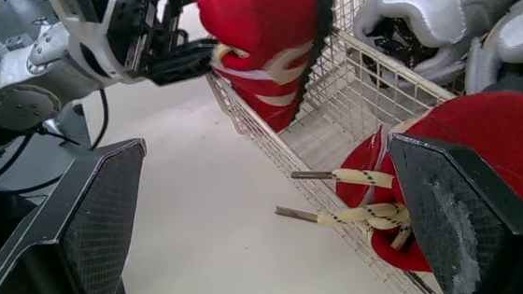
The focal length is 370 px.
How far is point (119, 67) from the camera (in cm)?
26.6
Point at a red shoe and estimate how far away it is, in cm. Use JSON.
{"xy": [266, 11], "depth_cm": 17.5}
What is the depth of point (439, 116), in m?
0.139
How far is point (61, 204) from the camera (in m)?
0.065
